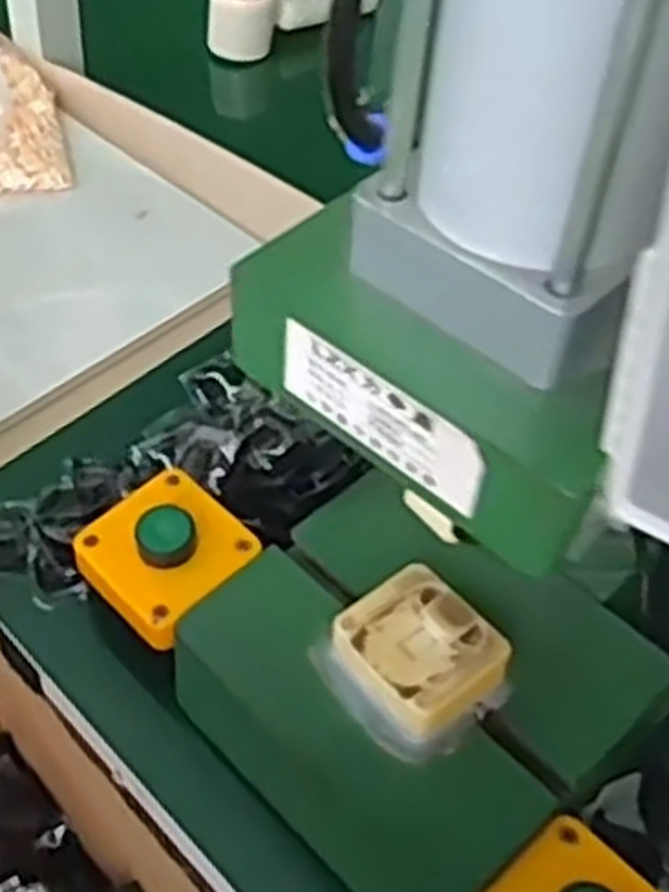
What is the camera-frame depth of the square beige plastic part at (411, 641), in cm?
47.1
